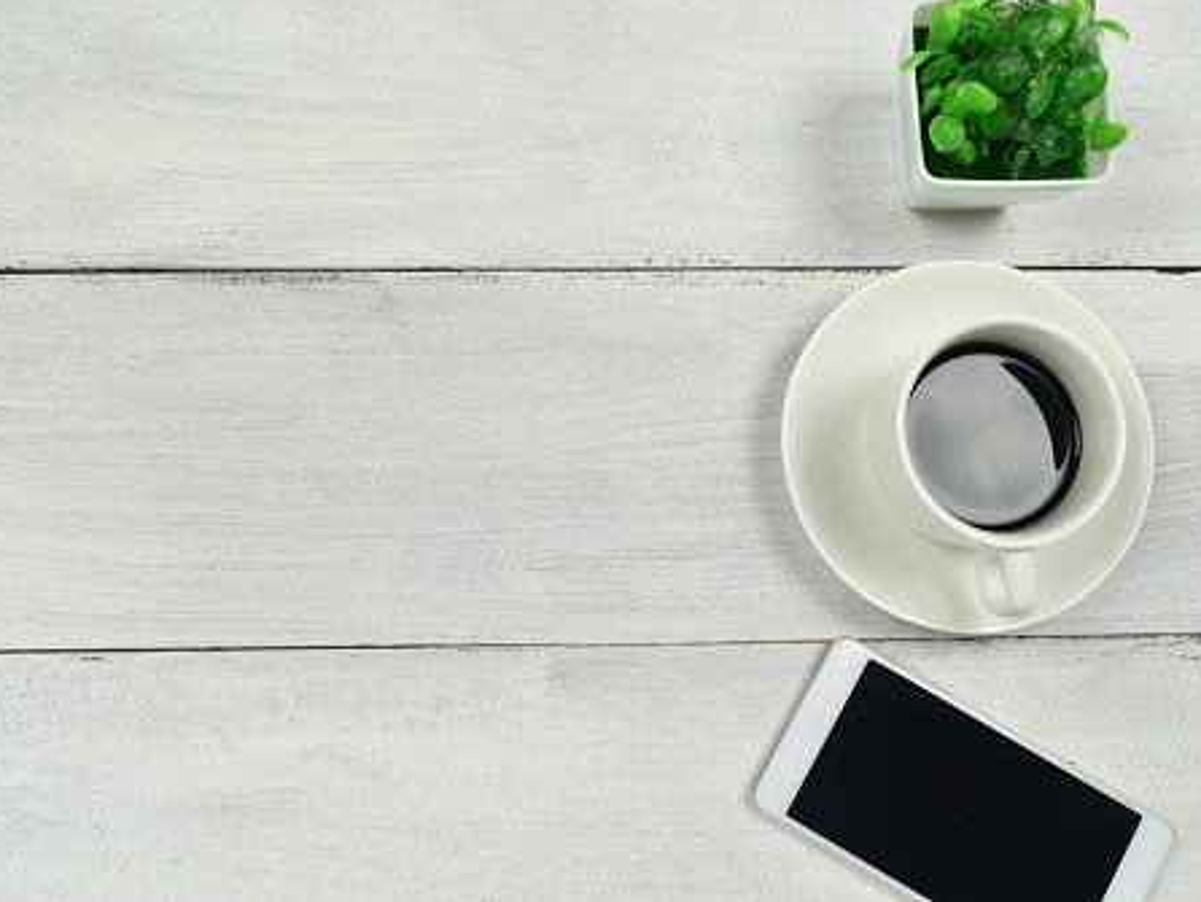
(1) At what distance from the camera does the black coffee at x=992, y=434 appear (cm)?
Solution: Depth: 63.2 cm.
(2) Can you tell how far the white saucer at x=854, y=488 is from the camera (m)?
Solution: Close to 0.644 m.
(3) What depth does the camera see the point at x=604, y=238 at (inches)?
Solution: About 26.6 in from the camera.
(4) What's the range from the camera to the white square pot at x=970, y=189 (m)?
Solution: Its depth is about 0.636 m.
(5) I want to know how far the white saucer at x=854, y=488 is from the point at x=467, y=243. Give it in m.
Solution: It comes to 0.177 m.
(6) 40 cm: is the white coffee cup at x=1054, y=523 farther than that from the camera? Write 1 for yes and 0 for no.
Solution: 1
